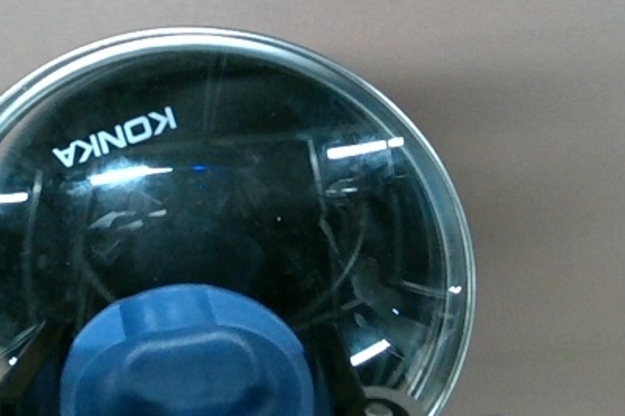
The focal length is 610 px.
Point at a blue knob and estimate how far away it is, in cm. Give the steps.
Location: (192, 380)
Opposite edges: (60, 387), (314, 387)
Span in the image = 314 − 60 = 254 px
Actual span ≈ 5.8 cm
Depth = focal length × actual span ÷ span in the image = 610 × 5.8 ÷ 254 = 13.9 cm
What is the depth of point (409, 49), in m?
0.291
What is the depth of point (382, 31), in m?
0.289
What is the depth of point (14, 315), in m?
0.186
